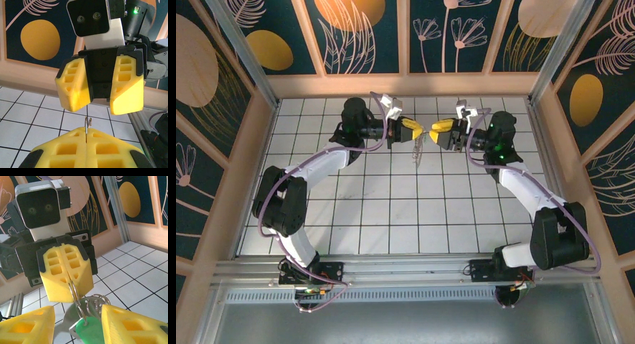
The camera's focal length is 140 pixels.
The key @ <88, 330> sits 12.5 centimetres from the camera.
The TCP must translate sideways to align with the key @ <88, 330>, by 1.0 centimetres to the right.
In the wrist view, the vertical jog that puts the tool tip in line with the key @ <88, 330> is 4.0 centimetres down.
